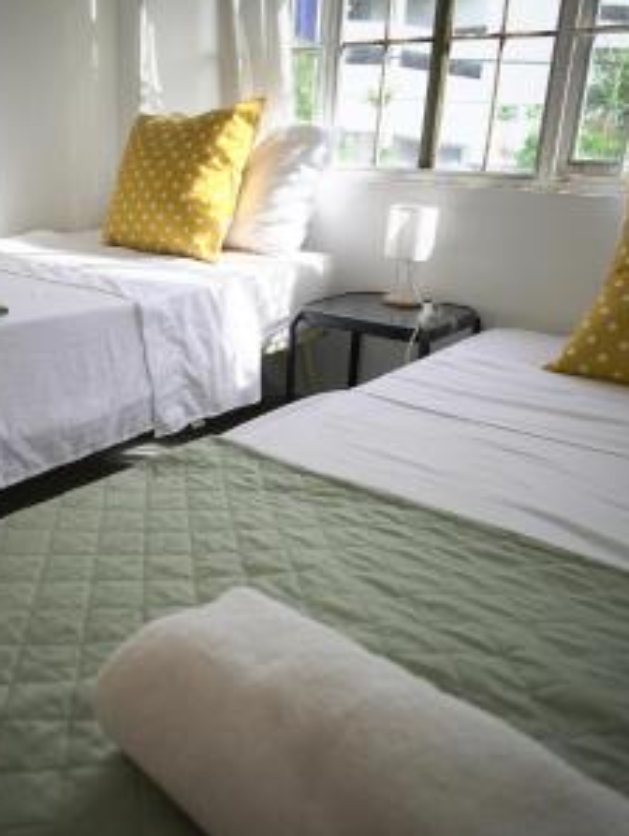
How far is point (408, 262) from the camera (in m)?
2.197
